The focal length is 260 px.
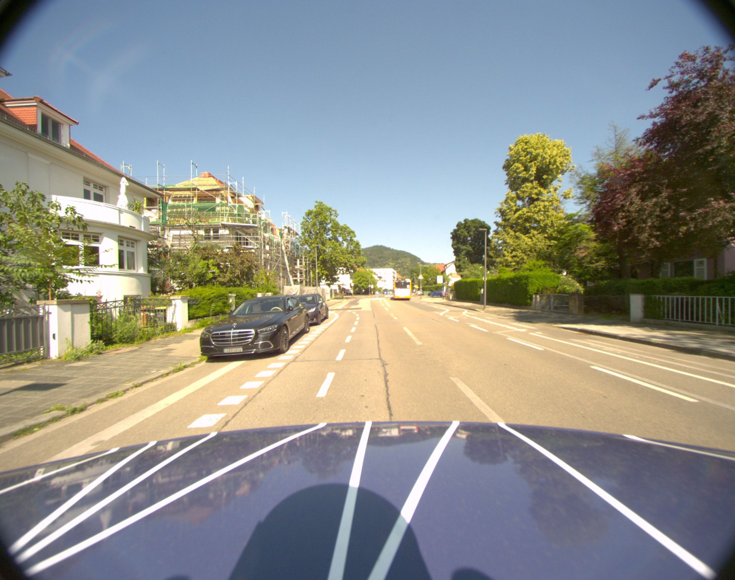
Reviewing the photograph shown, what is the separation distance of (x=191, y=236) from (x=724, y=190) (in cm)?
2736

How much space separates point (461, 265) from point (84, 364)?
4034 centimetres

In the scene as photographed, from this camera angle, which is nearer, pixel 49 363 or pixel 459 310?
pixel 49 363

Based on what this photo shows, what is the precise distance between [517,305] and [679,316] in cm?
949

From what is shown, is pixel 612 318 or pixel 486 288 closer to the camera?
pixel 612 318

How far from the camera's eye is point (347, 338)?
29.3ft

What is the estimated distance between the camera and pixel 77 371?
221 inches

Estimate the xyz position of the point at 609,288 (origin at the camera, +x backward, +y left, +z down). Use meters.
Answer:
(-18.20, -16.98, -0.33)

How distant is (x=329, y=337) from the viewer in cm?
923

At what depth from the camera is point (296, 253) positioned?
4113 centimetres

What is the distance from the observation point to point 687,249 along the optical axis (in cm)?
913

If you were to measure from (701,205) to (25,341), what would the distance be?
1756 centimetres

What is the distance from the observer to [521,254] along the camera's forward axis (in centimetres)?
2702

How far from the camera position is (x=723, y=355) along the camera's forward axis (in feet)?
19.7

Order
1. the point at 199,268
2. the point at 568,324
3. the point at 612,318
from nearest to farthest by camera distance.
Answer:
the point at 568,324, the point at 612,318, the point at 199,268

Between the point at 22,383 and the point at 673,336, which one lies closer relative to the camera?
the point at 22,383

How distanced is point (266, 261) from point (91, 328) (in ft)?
71.4

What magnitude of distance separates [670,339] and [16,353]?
16.7 m

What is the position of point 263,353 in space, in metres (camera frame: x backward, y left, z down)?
(-5.93, 2.42, 1.39)

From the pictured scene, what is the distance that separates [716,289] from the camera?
28.2 ft

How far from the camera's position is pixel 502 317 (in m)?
15.2

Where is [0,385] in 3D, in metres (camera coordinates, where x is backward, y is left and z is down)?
(-4.76, 6.80, 1.70)

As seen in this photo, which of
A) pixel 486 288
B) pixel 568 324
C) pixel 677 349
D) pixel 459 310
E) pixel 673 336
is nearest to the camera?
pixel 677 349
